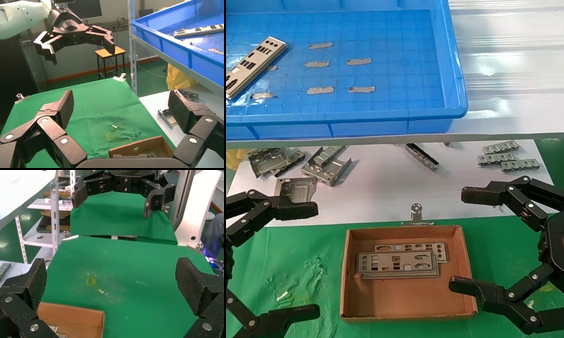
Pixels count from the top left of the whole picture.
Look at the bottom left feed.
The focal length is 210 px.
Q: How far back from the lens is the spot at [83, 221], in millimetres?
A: 1432
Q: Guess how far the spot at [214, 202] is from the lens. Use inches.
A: 146.0
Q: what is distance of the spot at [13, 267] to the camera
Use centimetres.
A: 83.9
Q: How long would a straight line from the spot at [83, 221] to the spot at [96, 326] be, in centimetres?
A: 100.0
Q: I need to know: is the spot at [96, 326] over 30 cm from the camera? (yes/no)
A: yes
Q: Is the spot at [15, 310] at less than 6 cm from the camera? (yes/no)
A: no
